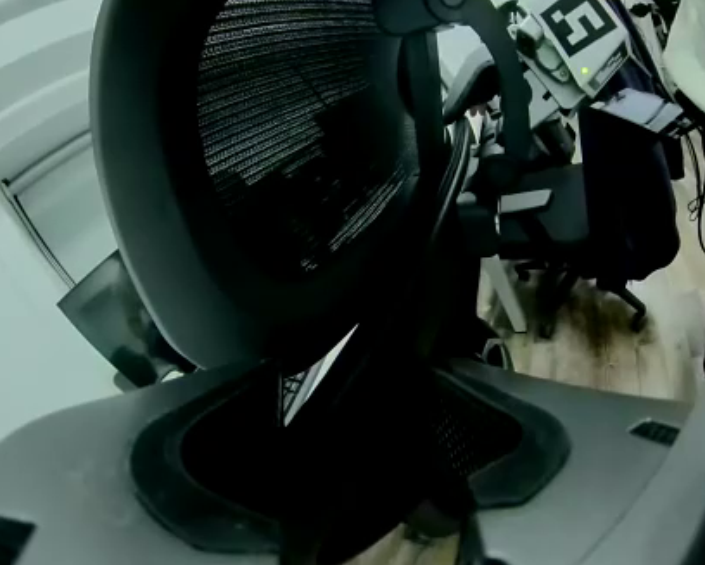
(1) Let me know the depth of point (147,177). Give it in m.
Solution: 0.066 m
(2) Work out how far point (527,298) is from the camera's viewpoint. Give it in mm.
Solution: 1139 mm
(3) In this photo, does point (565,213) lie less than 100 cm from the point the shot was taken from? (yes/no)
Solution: yes
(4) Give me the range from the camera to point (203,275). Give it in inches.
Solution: 3.4 in
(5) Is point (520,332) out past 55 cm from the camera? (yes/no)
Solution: yes
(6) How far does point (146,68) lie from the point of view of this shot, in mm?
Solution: 49 mm
